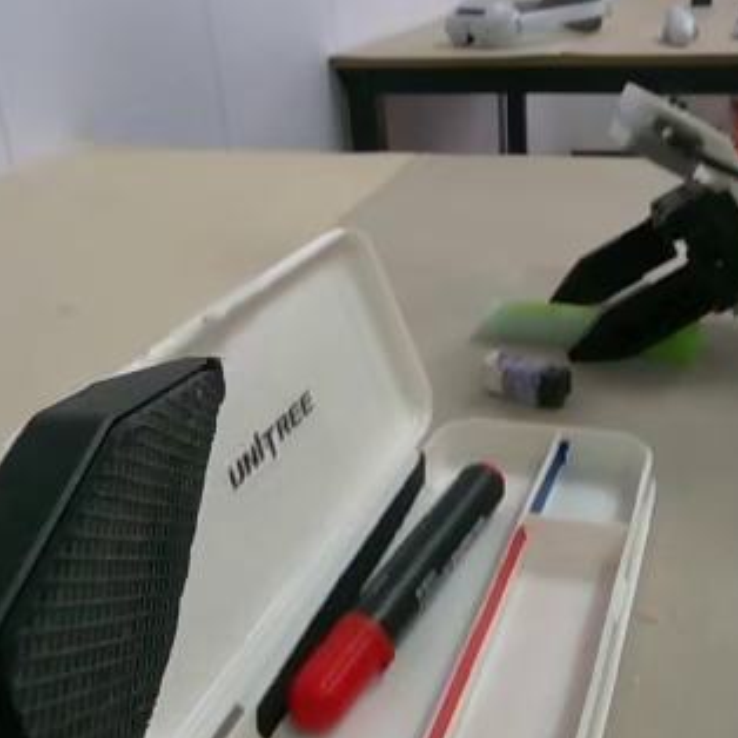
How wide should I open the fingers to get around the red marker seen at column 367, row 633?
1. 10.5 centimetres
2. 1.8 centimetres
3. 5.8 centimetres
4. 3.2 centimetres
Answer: 2
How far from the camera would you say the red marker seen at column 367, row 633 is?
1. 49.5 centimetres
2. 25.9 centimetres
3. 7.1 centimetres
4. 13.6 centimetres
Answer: 2
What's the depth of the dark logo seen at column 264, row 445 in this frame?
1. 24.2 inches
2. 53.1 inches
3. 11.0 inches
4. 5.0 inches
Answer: 3
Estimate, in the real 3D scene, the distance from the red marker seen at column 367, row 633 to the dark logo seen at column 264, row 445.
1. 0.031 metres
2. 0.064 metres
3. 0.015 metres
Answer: 2
